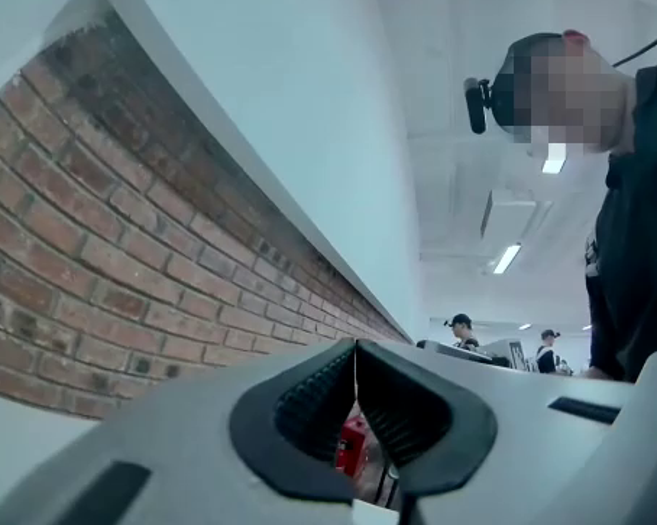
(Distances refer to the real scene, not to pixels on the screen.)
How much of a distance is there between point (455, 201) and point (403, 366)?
3.249 metres

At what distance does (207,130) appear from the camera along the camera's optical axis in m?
0.465

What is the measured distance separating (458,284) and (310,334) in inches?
173.33

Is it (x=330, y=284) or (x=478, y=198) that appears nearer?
(x=330, y=284)

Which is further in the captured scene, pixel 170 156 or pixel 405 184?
pixel 405 184

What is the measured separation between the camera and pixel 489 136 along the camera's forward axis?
1643mm

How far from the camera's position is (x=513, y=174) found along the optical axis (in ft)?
6.270

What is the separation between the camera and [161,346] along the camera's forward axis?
0.444 metres

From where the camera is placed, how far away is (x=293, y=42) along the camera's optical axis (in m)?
0.444

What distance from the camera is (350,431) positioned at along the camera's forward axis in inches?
53.95

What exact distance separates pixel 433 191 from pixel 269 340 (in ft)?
9.092

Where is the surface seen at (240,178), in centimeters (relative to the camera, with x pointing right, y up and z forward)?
(-25.9, 23.7, 59.0)

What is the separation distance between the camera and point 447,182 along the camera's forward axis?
2.425 meters

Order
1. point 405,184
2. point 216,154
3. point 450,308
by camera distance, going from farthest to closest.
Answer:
point 450,308 > point 405,184 > point 216,154

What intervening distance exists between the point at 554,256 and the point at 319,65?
4.693m

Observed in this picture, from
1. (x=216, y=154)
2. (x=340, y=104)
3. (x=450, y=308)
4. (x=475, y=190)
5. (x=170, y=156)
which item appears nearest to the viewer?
(x=170, y=156)

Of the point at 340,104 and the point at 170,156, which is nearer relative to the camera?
the point at 170,156

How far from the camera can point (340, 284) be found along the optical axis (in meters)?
1.244

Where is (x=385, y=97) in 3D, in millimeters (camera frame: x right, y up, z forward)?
(388, 1162, 1249)

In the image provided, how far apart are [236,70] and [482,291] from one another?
5138 millimetres

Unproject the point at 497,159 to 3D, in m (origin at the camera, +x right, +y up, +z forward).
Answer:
(1.865, 1.101, 1.842)

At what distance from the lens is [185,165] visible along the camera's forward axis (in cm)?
44.5

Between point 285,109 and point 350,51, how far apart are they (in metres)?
0.667
